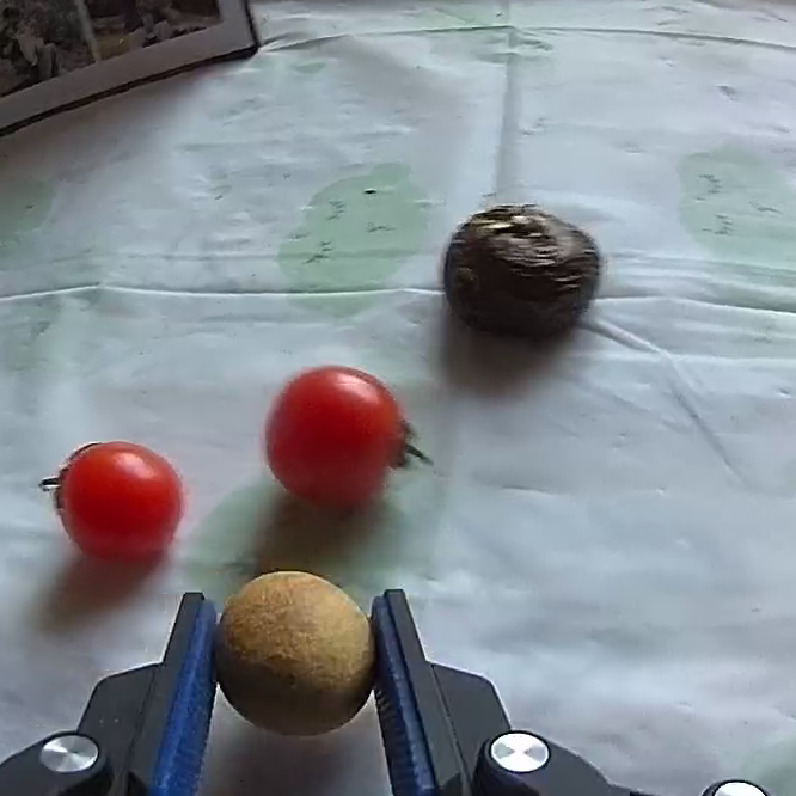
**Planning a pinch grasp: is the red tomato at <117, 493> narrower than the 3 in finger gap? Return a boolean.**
true

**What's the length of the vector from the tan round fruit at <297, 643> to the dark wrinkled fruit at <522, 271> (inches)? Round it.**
4 in

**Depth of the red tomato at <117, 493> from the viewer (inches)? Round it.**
6 in

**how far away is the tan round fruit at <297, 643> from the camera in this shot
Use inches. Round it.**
4 in

